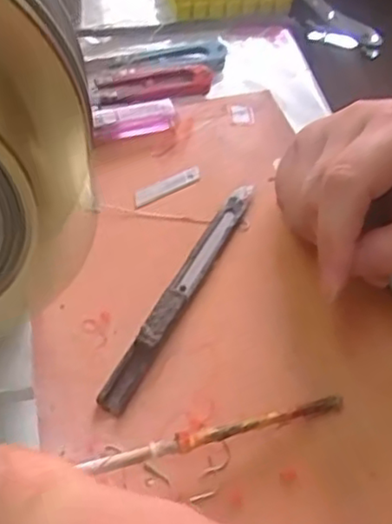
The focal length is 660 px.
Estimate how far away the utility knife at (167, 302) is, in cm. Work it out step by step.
Edge pixels: (248, 186), (105, 412)
Actual size across the view ≈ 12.2 cm
Apparent size = √((248 - 105)² + (412 - 186)²) = 267 px
Depth = focal length × actual size / apparent size = 660 × 12.2 / 267 = 30.2 cm
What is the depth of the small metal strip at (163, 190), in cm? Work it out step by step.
Edge pixels: (134, 201), (199, 172)
Actual size across the view ≈ 3.7 cm
Apparent size = √((199 - 134)² + (201 - 172)²) = 71 px
Depth = focal length × actual size / apparent size = 660 × 3.7 / 71 = 34.4 cm
